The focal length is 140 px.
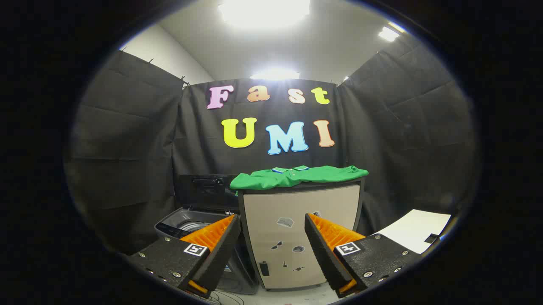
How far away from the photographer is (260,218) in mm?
389

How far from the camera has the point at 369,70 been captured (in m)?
0.729

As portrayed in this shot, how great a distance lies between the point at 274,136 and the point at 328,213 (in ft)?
3.113

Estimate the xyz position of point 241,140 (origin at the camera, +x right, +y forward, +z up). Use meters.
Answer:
(-0.297, 1.181, 0.173)

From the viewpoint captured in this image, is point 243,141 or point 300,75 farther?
point 300,75

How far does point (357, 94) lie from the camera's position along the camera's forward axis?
3.303ft

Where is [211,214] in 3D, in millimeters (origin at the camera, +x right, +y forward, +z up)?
(-321, 594, -329)

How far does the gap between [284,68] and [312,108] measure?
2139 millimetres

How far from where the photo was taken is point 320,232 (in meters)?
0.103

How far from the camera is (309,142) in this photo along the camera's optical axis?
1.183 metres

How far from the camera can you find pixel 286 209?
0.383m

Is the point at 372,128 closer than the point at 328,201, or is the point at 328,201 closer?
the point at 328,201

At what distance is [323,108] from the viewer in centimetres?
124.3

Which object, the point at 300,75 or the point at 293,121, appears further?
the point at 300,75

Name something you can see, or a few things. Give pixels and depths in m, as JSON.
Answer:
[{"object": "washing machine", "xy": [186, 224], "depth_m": 0.547}, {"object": "cabinet", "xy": [297, 220], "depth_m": 0.388}]

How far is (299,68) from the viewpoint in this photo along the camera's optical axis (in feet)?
8.047

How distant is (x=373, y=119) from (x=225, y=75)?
3.217 meters

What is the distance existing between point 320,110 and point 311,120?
171 mm
